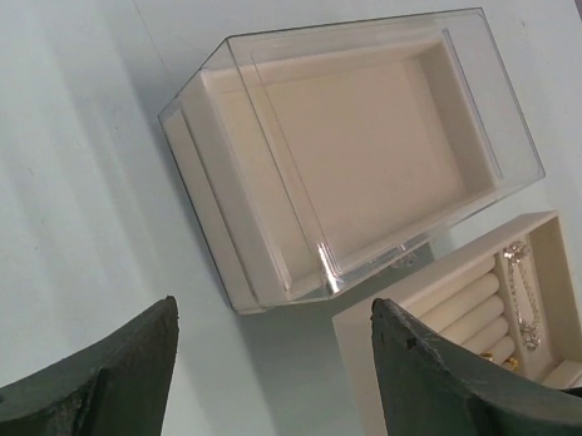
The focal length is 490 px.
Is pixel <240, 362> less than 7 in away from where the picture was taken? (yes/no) No.
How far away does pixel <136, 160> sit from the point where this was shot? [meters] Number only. 0.302
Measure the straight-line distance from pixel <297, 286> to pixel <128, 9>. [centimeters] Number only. 21.2
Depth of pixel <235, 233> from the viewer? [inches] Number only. 11.2
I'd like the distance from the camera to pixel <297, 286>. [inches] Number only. 10.4
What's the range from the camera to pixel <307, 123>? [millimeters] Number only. 329
